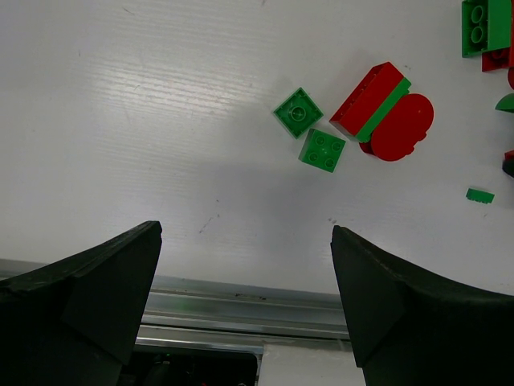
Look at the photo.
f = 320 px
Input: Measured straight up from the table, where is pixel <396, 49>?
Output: 0 mm
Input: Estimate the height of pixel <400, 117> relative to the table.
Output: 31 mm
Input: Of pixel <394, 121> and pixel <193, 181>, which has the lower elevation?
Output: pixel <193, 181>
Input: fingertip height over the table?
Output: 163 mm
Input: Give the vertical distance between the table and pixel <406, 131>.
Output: 31 mm
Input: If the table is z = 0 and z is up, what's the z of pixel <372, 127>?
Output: 31 mm
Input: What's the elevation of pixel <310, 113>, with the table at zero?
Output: 16 mm
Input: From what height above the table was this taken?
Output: 303 mm
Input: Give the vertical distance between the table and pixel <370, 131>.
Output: 31 mm
